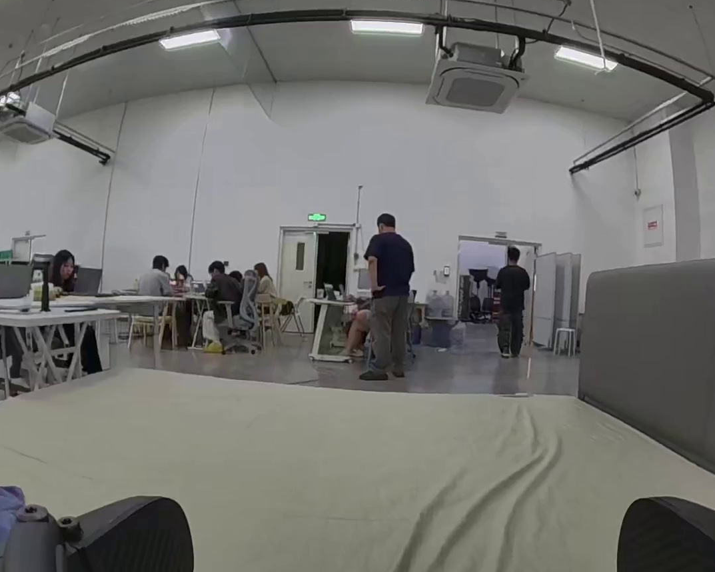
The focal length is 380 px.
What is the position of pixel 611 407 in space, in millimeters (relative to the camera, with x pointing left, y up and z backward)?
(-845, -400, -1028)

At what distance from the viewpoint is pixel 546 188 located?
23.376 feet

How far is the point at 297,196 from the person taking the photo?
7.451 m

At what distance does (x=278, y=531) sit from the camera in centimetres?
49.7

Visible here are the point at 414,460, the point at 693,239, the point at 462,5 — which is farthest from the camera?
the point at 693,239

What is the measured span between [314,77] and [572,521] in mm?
8510

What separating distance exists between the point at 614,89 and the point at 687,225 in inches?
123.88

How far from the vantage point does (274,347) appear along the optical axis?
545.7 cm

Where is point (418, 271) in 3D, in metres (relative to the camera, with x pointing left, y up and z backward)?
(-1.180, 0.297, -7.257)

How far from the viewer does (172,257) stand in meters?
7.562

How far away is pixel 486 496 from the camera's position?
1.980 ft

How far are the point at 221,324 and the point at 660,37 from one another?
307.64 inches

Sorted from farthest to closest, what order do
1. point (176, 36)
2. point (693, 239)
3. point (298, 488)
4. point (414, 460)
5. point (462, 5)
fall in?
point (693, 239)
point (462, 5)
point (176, 36)
point (414, 460)
point (298, 488)

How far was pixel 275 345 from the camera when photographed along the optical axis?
5.722 metres

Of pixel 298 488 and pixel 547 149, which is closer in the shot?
pixel 298 488

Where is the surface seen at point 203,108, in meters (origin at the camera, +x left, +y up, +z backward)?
(3.544, 4.020, -7.640)

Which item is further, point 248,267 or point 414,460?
point 248,267

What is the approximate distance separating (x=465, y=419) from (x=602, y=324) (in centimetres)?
61.3

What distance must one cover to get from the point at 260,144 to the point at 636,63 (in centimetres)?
681.2

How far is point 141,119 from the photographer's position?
7.741 meters

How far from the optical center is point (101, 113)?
7.842 metres

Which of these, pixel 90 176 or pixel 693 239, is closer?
pixel 693 239

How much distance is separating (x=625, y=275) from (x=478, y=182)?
22.012ft
